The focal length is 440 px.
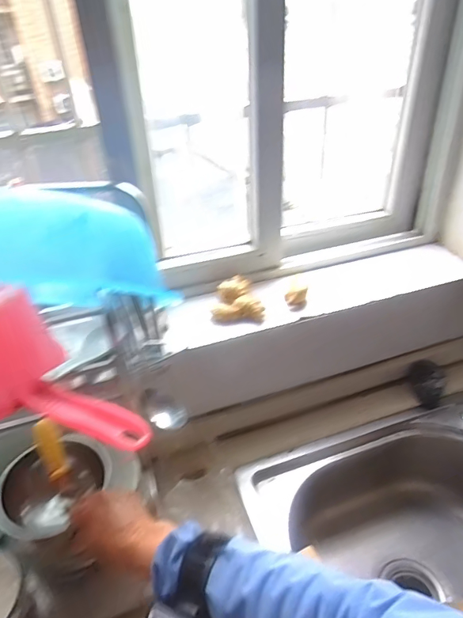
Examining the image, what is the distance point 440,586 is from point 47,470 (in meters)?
0.685

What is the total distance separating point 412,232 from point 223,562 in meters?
0.806

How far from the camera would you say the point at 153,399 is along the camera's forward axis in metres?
0.580

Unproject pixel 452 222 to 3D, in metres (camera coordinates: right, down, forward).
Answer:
(0.451, -0.176, 0.893)

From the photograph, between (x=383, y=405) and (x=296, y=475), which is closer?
(x=296, y=475)

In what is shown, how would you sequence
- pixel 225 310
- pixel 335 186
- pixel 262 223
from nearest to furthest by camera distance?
pixel 225 310 → pixel 262 223 → pixel 335 186

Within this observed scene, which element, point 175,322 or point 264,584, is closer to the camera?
point 264,584

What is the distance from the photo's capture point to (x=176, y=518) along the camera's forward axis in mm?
627

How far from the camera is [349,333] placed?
1068 millimetres

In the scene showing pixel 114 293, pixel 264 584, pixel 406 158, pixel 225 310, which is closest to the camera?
pixel 264 584

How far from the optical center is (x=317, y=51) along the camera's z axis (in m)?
0.980

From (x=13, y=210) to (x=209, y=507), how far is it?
19.27 inches

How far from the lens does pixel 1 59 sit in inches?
27.37

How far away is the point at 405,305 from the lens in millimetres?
978

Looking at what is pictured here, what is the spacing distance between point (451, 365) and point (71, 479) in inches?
26.76

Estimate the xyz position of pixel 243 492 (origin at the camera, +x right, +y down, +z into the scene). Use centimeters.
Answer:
(2.0, 30.2, 73.2)

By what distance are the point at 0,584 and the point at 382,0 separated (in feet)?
3.663

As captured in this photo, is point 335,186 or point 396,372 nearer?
point 396,372

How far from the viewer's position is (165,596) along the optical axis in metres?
0.405

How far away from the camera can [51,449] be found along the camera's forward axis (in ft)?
1.874

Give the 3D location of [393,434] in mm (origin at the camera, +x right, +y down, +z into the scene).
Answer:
(299, 230, 815)

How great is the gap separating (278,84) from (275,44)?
5.3 centimetres

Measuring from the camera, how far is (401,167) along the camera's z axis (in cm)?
89.8
